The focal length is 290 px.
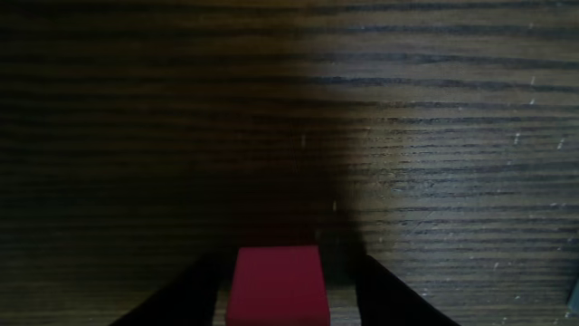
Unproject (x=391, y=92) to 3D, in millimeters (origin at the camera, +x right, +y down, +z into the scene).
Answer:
(28, -19, 77)

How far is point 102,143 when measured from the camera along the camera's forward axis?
3.22 inches

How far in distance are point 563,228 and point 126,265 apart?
0.142 m

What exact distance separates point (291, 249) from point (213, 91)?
52 millimetres

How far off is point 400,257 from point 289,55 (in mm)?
73

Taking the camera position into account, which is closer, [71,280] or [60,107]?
[60,107]

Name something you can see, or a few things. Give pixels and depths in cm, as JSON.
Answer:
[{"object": "red cube", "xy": [277, 285], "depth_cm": 7.8}]

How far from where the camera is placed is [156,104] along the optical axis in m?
0.078

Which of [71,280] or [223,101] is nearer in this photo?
[223,101]

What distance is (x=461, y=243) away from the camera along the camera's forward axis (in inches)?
3.72

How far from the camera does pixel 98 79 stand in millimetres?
75

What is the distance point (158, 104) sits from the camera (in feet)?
0.256

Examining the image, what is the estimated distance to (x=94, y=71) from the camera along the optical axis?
0.075 meters

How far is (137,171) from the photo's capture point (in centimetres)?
8.5

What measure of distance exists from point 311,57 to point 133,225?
0.242 ft

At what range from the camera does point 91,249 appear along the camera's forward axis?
0.312ft

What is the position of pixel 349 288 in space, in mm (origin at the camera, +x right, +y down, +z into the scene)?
(23, 43, 101)
